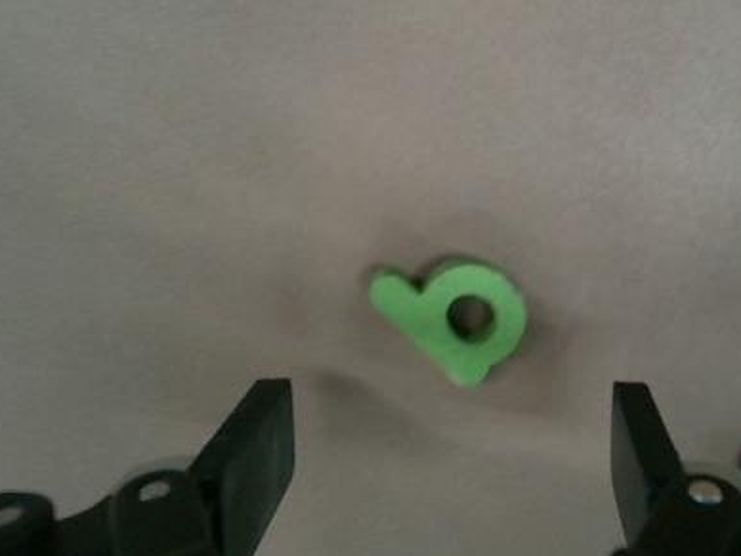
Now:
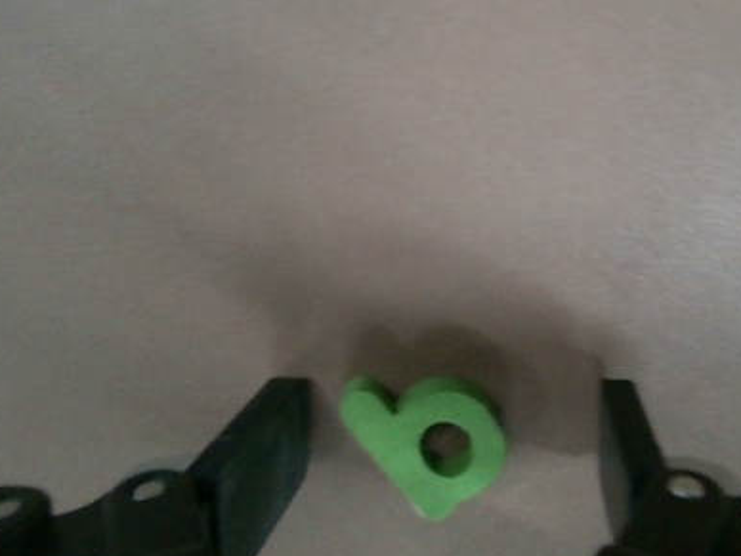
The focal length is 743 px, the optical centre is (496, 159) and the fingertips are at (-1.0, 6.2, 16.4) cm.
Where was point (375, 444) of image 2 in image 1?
[406, 323]
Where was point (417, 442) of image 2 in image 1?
[444, 316]
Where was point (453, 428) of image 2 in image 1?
[475, 299]
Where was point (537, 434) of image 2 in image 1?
[552, 308]
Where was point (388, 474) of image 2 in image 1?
[422, 348]
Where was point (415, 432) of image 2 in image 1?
[441, 307]
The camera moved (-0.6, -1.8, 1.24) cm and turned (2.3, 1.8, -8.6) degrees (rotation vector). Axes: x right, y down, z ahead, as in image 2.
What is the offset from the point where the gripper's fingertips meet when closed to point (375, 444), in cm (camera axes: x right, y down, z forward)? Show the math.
Same point in image 1: (406, 323)
Lens distortion: small
Without the rotation = (406, 323) rotated by (-2.3, -1.8, 8.6) degrees = (355, 338)
Disparity in y = 338 - 444 = -106 px
Pixels from centre = 338 - 159 = 179 px
Depth = (focal length × move down - pixels from centre × move ahead) / disparity = (743 × (-1.8) - 179 × 1.24) / (-106) = (-1337.4 - 221.96) / (-106) = -1559.36 / (-106) = 14.7 cm
Right of the camera = (x - centre x) × depth / focal length = (375 - 496) × 14.7 / 743 = -2.4 cm
Down from the camera = (y - centre y) × depth / focal length = (444 - 159) × 14.7 / 743 = 5.6 cm
From the fingertips = (right, down, depth) - fingertips = (-2.4, 5.6, 14.7) - (-1.0, 6.2, 16.4) = (-1.4, -0.6, -1.7) cm
Is that point where the fingertips would close? yes
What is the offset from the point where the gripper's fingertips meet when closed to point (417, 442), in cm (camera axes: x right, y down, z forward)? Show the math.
Same point in image 1: (444, 316)
Lens distortion: small
Without the rotation = (444, 316) rotated by (-2.3, -1.8, 8.6) degrees = (395, 336)
Disparity in y = 336 - 442 = -106 px
Pixels from centre = 336 - 159 = 177 px
Depth = (focal length × move down - pixels from centre × move ahead) / disparity = (743 × (-1.8) - 177 × 1.24) / (-106) = (-1337.4 - 219.48) / (-106) = -1556.88 / (-106) = 14.7 cm
Right of the camera = (x - centre x) × depth / focal length = (417 - 496) × 14.7 / 743 = -1.6 cm
Down from the camera = (y - centre y) × depth / focal length = (442 - 159) × 14.7 / 743 = 5.6 cm
From the fingertips = (right, down, depth) - fingertips = (-1.6, 5.6, 14.7) - (-1.0, 6.2, 16.4) = (-0.6, -0.6, -1.7) cm
Is that point where the fingertips would close? yes
